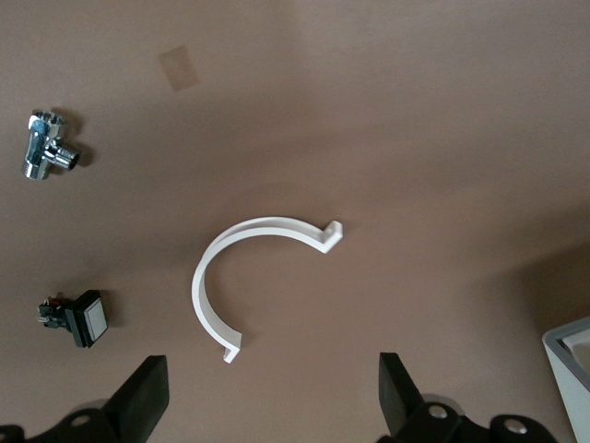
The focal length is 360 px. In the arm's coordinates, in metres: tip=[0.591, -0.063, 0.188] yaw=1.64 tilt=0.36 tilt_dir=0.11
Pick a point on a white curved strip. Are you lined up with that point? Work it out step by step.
White curved strip: pixel (283, 226)
Going straight down, the gripper lands at: (283, 202)
Offset right in the picture ≈ 0.001 m
Offset up in the picture ≈ -0.018 m
Picture right, in the arm's axes = (cos(yaw), sin(yaw)) = (cos(1.64), sin(1.64)) = (-0.069, 0.998)
Picture up, in the arm's axes = (-sin(yaw), cos(yaw)) = (-0.998, -0.069)
Move = offset right × picture right + offset up × picture up = 0.001 × (-0.069, 0.998) + (-0.018) × (-0.998, -0.069) = (0.018, 0.002) m
Target = tip + move = (0.591, -0.063) + (0.018, 0.002) = (0.609, -0.061) m
Distance to move = √(0.018² + 0.002²) = 0.018 m
Lined up (within 0.02 m)? 0.018 < 0.02, so yes
